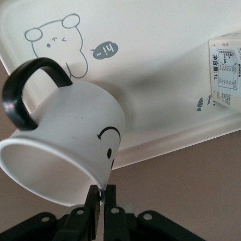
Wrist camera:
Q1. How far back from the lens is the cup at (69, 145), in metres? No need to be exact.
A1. Approx. 0.12 metres

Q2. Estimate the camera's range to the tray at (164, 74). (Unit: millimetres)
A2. Approx. 228 millimetres

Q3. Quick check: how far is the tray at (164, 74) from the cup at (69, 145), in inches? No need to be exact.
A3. Approx. 6 inches

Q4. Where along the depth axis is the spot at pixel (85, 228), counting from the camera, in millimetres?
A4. Approx. 101 millimetres

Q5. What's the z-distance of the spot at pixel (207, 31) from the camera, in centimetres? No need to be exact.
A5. Approx. 21 centimetres

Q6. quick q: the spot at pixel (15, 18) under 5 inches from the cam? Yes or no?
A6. No

